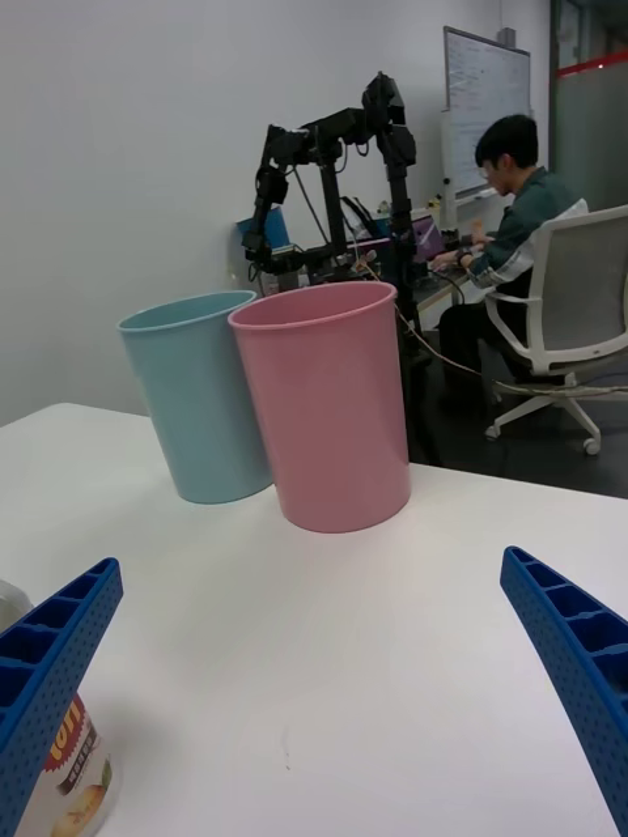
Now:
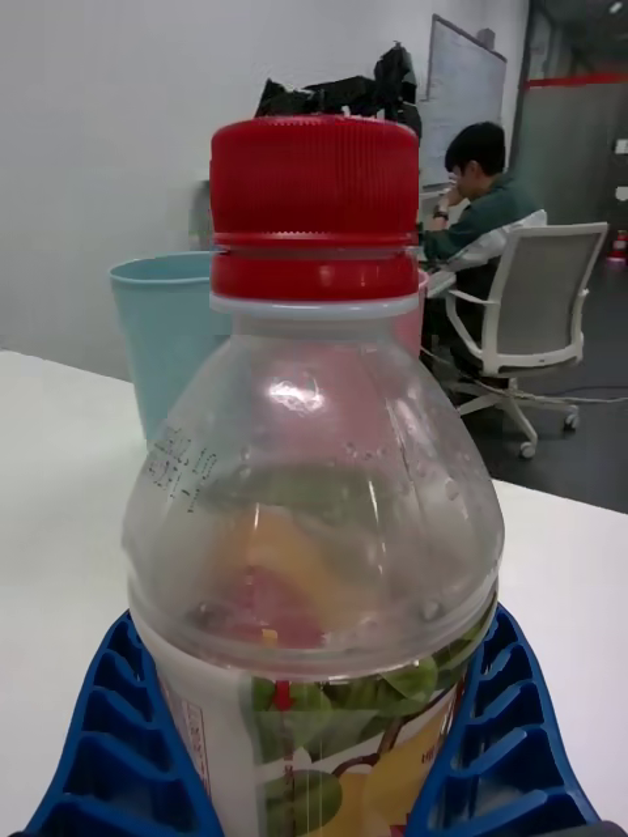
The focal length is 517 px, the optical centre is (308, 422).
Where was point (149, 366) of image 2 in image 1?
[161, 404]
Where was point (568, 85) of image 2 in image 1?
[603, 65]
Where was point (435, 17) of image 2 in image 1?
[446, 29]
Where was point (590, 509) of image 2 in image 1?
[595, 499]
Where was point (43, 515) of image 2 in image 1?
[82, 546]
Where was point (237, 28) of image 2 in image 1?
[252, 78]
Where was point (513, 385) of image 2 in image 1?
[571, 380]
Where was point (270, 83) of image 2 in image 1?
[272, 127]
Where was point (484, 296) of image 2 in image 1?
[525, 294]
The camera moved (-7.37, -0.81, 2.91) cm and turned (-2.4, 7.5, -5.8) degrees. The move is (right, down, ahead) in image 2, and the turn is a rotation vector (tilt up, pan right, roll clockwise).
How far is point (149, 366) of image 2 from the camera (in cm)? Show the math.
Match in image 1: (161, 404)
Lens distortion: small
Corrected for the turn = (161, 404) rotated by (2.4, -7.5, 5.8) degrees = (88, 362)
Shift in x = 88 − 149 = -61 px
Pixels from centre = 88 − 308 = -220 px
Depth = (focal length × move right − pixels from centre × move ahead) / shift = (517 × (-7.37) − (-220) × 2.91) / (-61) = (-3810.29 − (-640.2)) / (-61) = -3170.09 / (-61) = 52.0 cm
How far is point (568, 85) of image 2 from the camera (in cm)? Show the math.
Match in image 1: (603, 65)
Lens distortion: too large to triangulate
Estimated depth ≈ 558.2 cm
